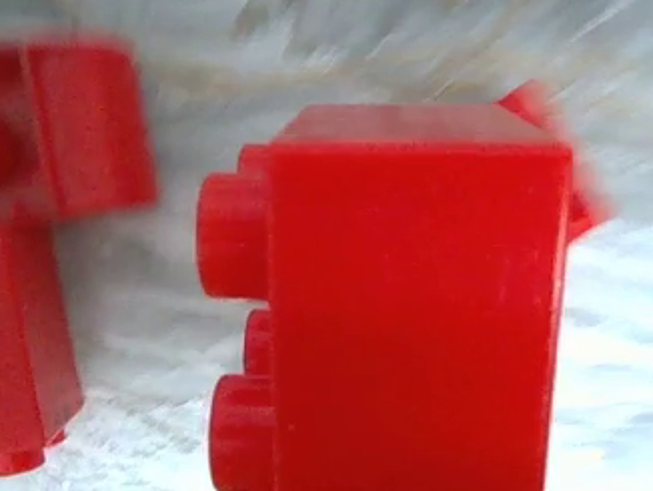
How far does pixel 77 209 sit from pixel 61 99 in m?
0.02

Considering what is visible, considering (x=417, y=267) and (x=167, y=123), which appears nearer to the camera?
(x=417, y=267)

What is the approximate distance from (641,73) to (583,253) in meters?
0.04

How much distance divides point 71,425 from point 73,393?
0.01m

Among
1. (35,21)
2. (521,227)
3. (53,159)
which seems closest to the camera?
(521,227)

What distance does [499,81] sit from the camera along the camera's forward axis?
0.17 meters

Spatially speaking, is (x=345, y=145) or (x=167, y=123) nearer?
(x=345, y=145)

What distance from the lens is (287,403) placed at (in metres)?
0.06

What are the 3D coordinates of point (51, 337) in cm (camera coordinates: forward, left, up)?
(14.8, 5.1, -1.7)

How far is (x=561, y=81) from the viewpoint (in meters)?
0.17

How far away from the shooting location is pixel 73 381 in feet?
0.52

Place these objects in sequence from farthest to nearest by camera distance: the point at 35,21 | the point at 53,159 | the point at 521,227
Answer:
the point at 35,21
the point at 53,159
the point at 521,227

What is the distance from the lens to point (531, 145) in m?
0.05

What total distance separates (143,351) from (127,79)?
55 millimetres

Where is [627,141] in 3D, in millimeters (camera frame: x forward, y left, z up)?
(174, -67, 23)

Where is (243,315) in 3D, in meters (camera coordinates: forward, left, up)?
(0.167, 0.018, -0.015)

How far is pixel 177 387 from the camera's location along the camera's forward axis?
0.545ft

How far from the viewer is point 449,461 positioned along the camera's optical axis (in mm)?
56

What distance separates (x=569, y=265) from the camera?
0.17m

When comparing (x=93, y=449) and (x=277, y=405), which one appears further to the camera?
(x=93, y=449)

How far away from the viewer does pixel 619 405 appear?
175mm

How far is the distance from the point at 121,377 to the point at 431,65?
0.09m

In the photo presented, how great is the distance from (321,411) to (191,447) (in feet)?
0.39
